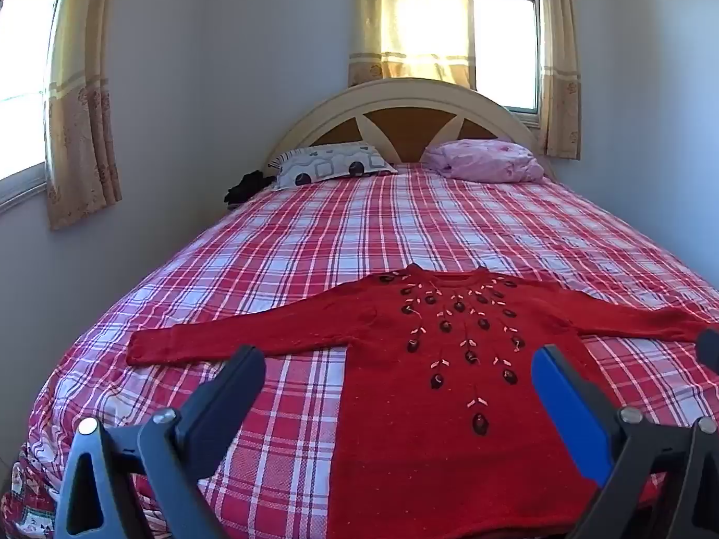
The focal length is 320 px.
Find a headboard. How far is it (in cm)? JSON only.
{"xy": [406, 120], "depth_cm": 182.8}
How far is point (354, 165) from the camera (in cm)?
153.4
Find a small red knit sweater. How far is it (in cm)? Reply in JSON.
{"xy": [406, 449], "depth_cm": 29.9}
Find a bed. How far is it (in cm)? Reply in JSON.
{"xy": [354, 235], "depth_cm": 86.8}
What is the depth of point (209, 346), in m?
0.431
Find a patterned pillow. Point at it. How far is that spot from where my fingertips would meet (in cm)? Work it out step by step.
Where the fingertips would meet: at (395, 340), depth ≈ 13.1 cm
Patterned pillow: at (328, 164), depth ≈ 148.9 cm
Ahead = object depth - fingertip depth = 148.9 - 13.1 = 135.8 cm
Right of the fingertips ≈ -33.2 cm
Down from the fingertips ≈ -48.5 cm
Distance = √(ahead² + right² + down²) = √(135.8² + (-33.2)² + (-48.5)²) = 148.0 cm
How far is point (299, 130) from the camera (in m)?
1.851
